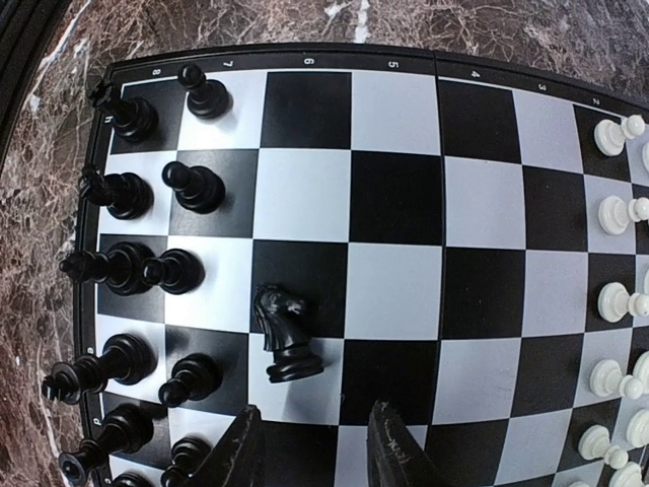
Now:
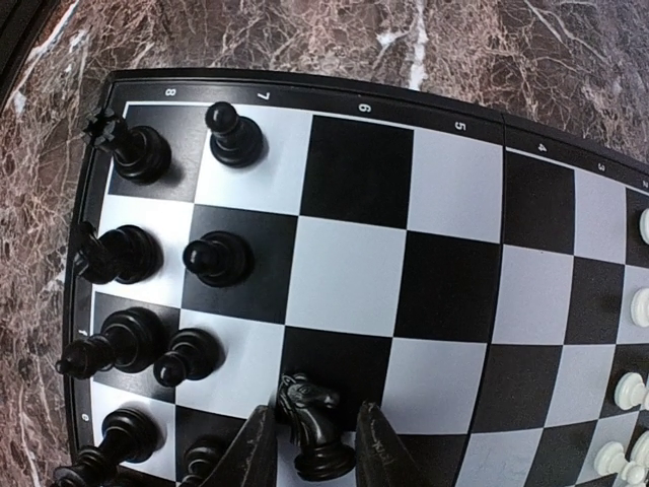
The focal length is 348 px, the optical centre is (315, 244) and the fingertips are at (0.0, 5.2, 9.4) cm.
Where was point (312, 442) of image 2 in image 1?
[282, 345]
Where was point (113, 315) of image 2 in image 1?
[114, 245]
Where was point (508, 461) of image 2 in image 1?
[489, 374]
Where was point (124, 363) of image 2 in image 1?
[118, 284]
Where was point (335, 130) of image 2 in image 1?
[285, 81]
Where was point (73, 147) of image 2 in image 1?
[82, 131]
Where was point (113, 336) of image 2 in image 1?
[111, 257]
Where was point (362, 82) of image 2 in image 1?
[306, 43]
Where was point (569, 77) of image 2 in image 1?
[510, 20]
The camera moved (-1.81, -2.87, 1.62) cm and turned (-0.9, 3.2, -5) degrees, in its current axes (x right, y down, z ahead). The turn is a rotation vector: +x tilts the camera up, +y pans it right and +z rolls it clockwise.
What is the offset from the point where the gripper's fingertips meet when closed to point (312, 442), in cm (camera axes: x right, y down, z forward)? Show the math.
Same point in image 1: (282, 345)
Lens distortion: too large to triangulate
Estimated depth ~ 8.8 cm
Right of the camera ~ -0.1 cm
Down from the camera ~ 5.6 cm
Offset = (right, down, depth) - fingertips = (-0.1, 5.6, 8.8) - (0.0, 5.2, 9.4) = (-0.1, 0.4, -0.6) cm
Would the fingertips close on that exact spot? yes
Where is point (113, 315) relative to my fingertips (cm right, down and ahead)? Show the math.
Same point in image 1: (114, 245)
Lens distortion: too large to triangulate
Estimated depth ~ 9.0 cm
Right of the camera ~ -6.0 cm
Down from the camera ~ 2.1 cm
Offset = (right, down, depth) - fingertips = (-6.0, 2.1, 9.0) - (0.0, 5.2, 9.4) = (-6.0, -3.1, -0.4) cm
Would the fingertips close on that exact spot? no
